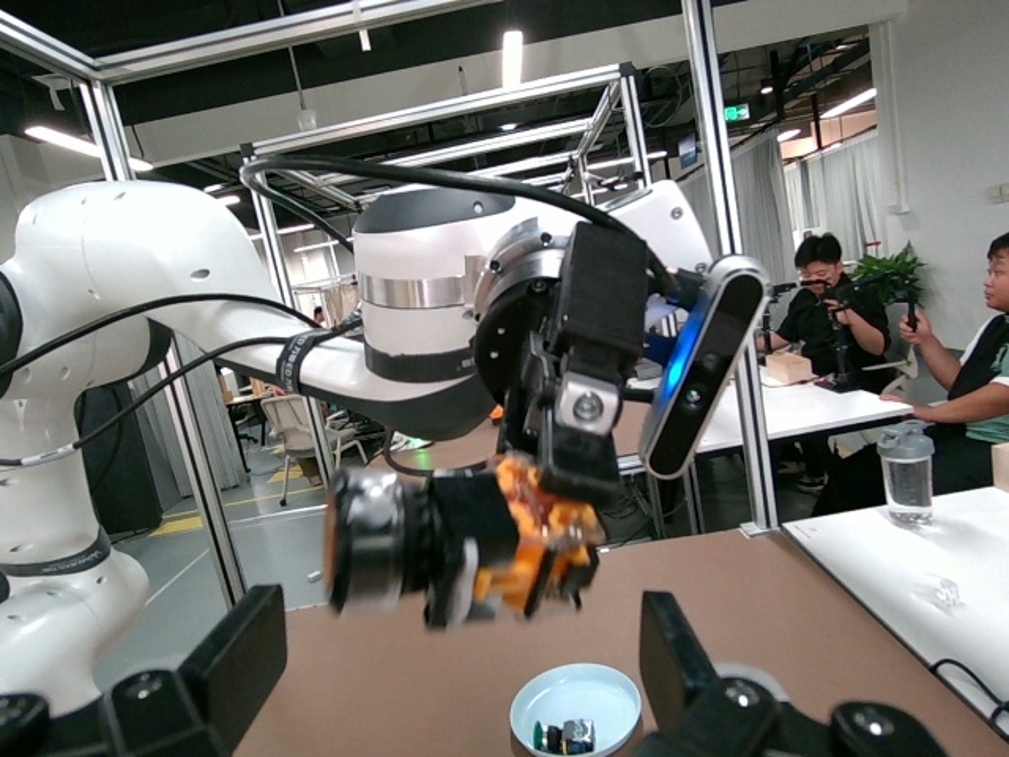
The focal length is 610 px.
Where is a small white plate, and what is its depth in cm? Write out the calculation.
Location: (601, 694)
Edges: (511, 708), (639, 711)
Apparent size = √((639 − 511)² + (711 − 708)²) = 128 px
Physical size ≈ 18.0 cm
Depth = focal length × physical size / apparent size = 610 × 18.0 / 128 = 85.8 cm
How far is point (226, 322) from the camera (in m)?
0.438
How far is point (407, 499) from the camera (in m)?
0.280
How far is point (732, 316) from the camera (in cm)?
29.8
